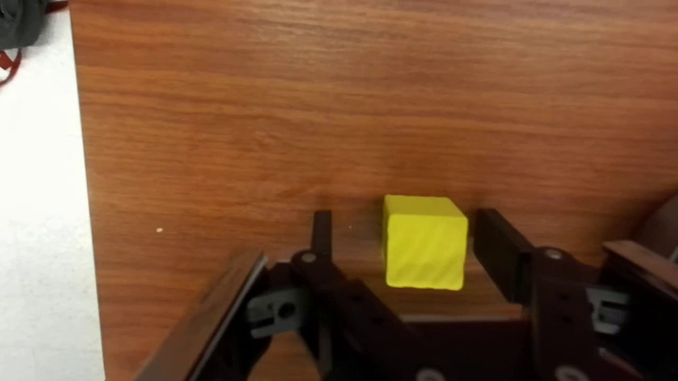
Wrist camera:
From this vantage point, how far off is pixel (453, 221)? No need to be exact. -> Around 0.15 m.
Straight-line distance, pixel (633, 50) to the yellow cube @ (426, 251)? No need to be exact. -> ~0.12 m
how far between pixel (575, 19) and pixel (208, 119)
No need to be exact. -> Somewhere around 0.16 m.
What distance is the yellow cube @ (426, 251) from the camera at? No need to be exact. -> About 0.15 m.
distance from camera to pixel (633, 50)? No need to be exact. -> Around 0.16 m.
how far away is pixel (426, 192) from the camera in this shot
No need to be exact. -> The camera is 0.17 m from pixel (426, 192).
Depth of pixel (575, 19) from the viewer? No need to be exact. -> Somewhere near 0.16 m.
